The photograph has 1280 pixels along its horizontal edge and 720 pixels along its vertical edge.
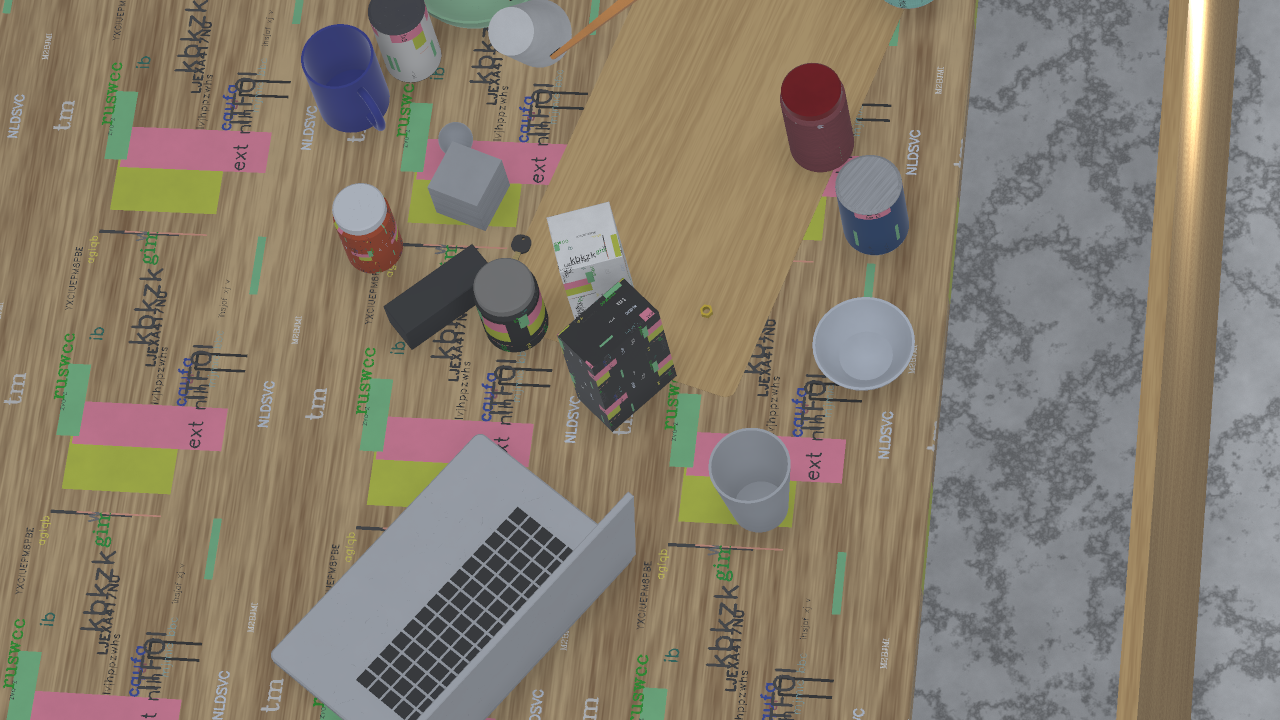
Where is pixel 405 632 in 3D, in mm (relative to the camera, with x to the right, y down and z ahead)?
(-256, 298, 5272)

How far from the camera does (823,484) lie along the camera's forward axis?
529.7 centimetres

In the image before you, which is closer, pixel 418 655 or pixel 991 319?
pixel 418 655

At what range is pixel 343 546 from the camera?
533.9 centimetres

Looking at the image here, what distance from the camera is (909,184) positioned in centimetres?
543.9

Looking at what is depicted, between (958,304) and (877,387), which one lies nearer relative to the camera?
(877,387)

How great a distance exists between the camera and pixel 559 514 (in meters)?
5.309

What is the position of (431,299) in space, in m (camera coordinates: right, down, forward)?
(-0.233, -0.068, 5.404)

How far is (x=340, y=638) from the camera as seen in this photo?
527.9cm

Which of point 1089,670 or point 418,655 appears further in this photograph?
point 1089,670

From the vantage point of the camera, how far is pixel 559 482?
17.514ft

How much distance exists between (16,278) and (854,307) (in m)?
0.970

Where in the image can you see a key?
[520,245]

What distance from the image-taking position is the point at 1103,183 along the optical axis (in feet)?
20.138

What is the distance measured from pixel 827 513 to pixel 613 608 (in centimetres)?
25.6

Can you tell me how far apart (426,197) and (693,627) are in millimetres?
623

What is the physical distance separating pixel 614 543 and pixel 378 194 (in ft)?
1.706

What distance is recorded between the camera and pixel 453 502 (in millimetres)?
5331
